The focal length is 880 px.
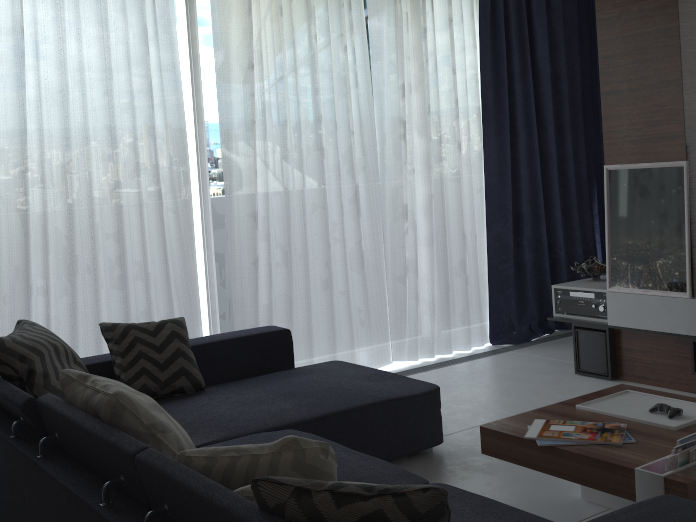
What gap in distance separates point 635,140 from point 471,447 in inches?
76.4

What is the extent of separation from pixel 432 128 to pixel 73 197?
8.16 feet

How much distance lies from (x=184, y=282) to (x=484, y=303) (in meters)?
2.30

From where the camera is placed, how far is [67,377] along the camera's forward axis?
281cm

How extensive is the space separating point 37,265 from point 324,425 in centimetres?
178

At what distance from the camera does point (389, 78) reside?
5.62 metres

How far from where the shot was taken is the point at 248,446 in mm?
2182

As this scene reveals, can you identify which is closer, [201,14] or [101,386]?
[101,386]

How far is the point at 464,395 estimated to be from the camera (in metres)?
4.97

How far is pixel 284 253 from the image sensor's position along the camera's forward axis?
16.9 ft

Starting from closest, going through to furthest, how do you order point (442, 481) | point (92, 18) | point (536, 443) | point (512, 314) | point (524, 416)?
point (536, 443), point (524, 416), point (442, 481), point (92, 18), point (512, 314)

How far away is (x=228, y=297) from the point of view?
5214 mm

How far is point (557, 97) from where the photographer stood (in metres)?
6.52

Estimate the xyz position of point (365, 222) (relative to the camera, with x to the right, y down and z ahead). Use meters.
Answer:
(0.11, -0.24, 5.54)

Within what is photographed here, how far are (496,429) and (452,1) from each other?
3.62 metres

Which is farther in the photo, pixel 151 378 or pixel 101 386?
pixel 151 378

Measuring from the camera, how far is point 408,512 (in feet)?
5.44

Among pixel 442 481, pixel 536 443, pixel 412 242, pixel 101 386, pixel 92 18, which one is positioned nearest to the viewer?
pixel 101 386

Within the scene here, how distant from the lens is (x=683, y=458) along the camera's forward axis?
2.73 m

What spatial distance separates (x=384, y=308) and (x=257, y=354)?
1427mm

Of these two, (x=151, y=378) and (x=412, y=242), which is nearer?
(x=151, y=378)

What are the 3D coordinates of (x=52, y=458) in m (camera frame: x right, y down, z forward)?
(-0.93, 0.62, 2.76)

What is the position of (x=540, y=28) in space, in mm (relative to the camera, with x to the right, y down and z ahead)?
(1377, -1668, 6340)
